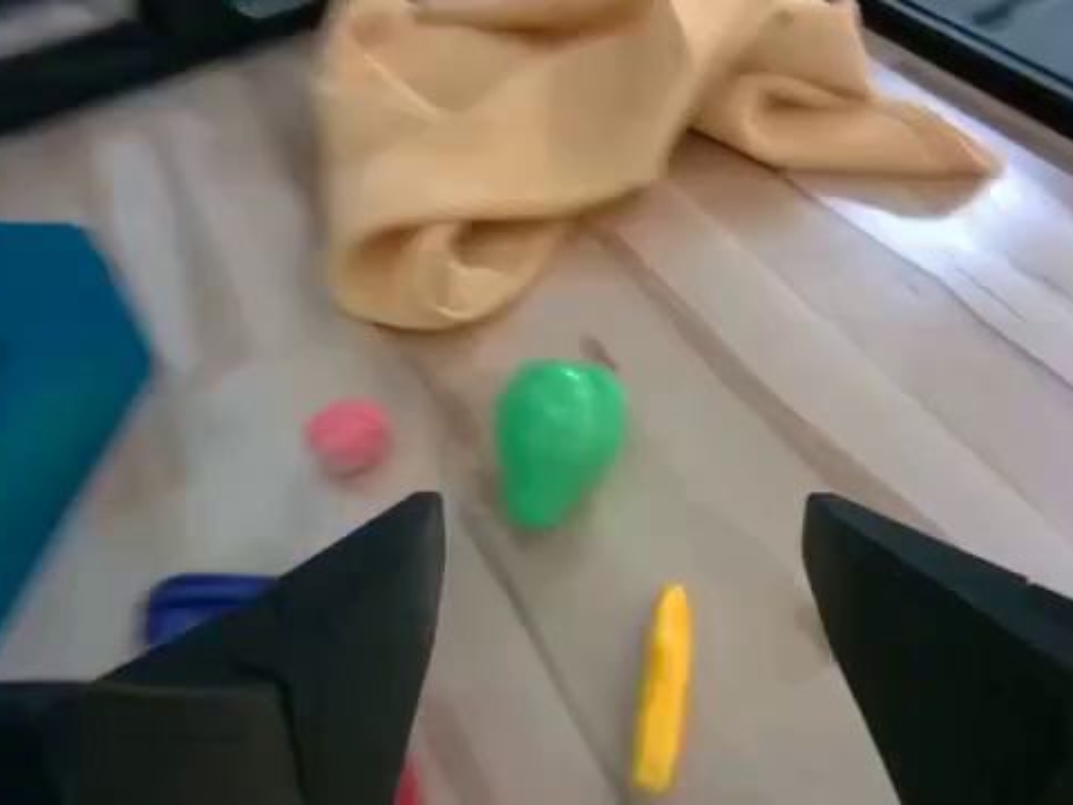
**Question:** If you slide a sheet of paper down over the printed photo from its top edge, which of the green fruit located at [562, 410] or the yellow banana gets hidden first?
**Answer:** The green fruit.

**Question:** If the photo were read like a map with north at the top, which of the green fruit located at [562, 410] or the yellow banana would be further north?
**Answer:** The green fruit.

